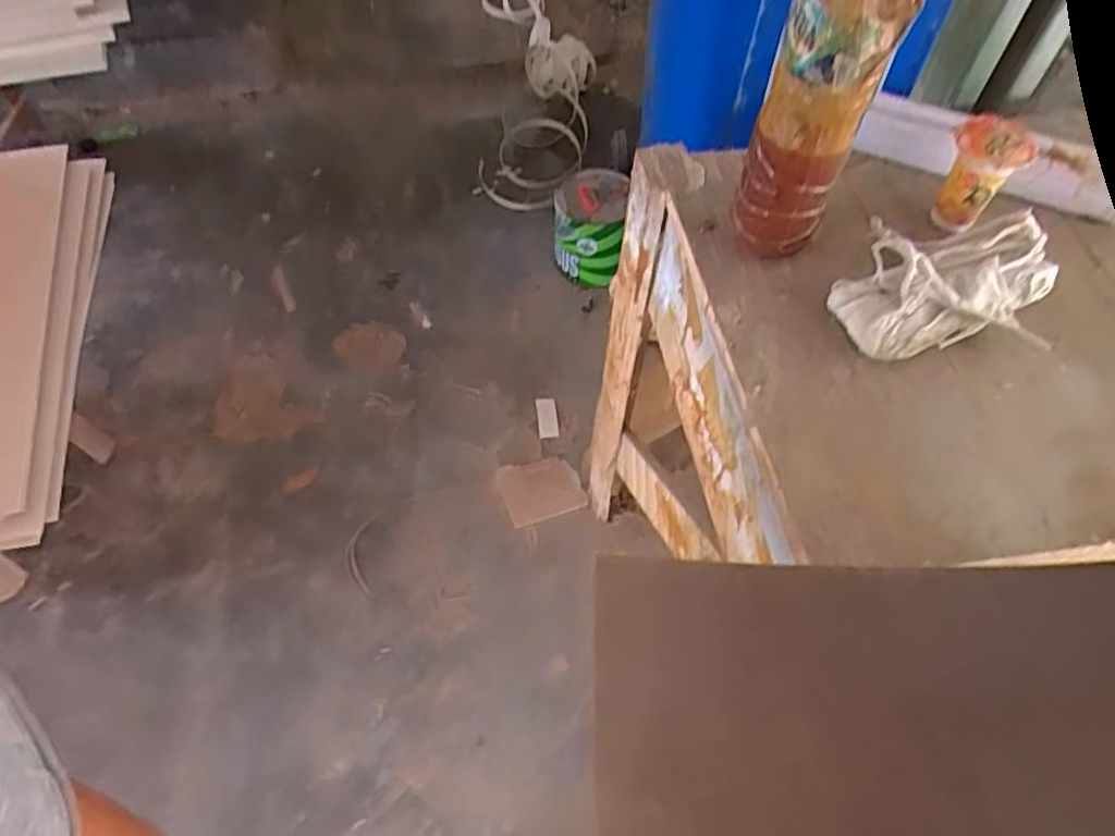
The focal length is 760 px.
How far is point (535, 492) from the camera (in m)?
1.52
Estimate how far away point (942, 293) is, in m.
0.68
